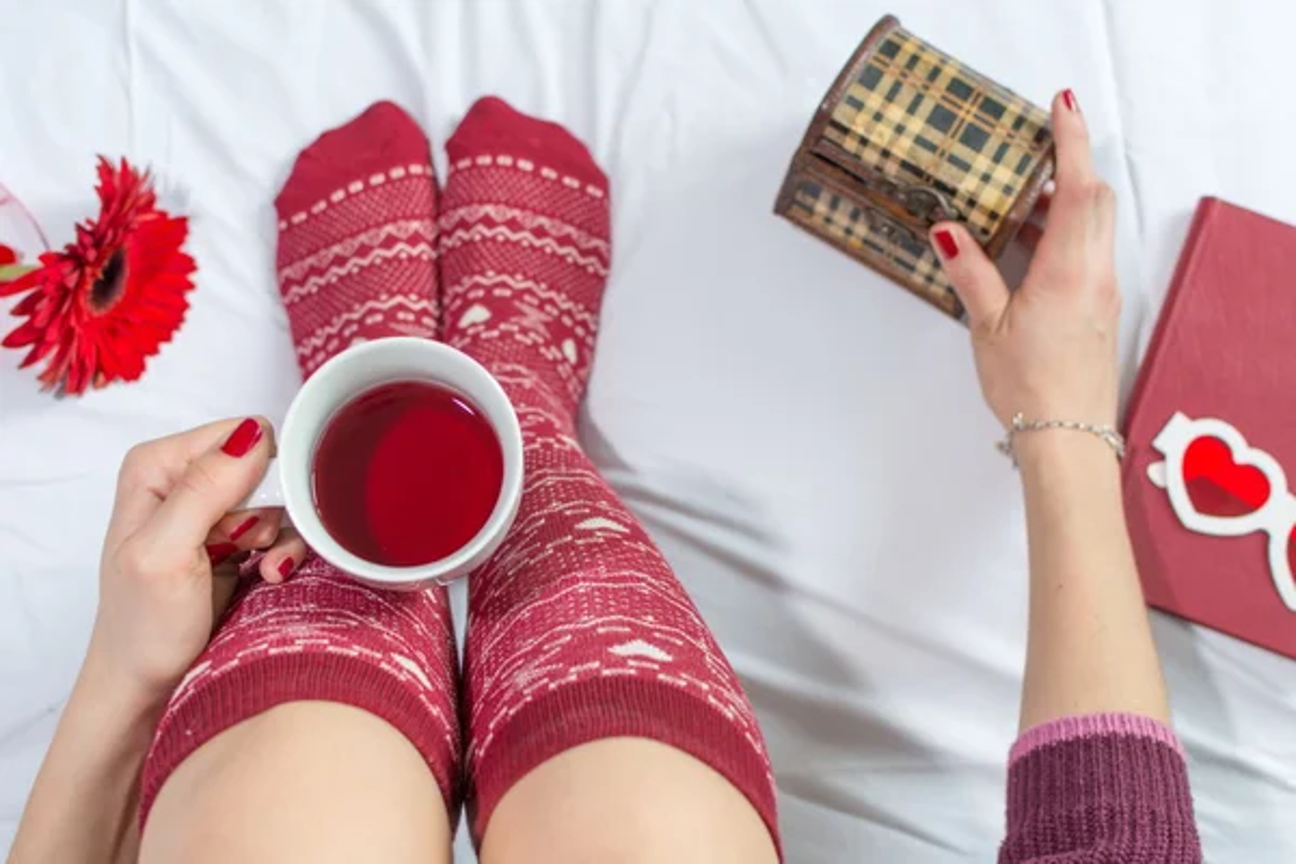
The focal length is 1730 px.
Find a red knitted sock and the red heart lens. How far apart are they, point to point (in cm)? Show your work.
Red knitted sock: pixel (571, 528), depth: about 89.1 cm
Red heart lens: pixel (1221, 480), depth: about 95.8 cm
Difference across the image: about 35.8 cm
Depth difference = 95.8 - 89.1 = 6.7 cm
Straight-line distance = sqrt(difference across the image^2 + depth difference^2) = sqrt(35.8^2 + 6.7^2) = 36.4 cm
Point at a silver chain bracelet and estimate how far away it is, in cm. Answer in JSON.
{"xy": [1059, 424], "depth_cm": 92.6}
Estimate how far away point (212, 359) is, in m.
1.018
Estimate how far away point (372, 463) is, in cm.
83.9
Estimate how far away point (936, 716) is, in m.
0.974
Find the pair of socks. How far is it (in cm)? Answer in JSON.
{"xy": [569, 532], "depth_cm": 88.8}
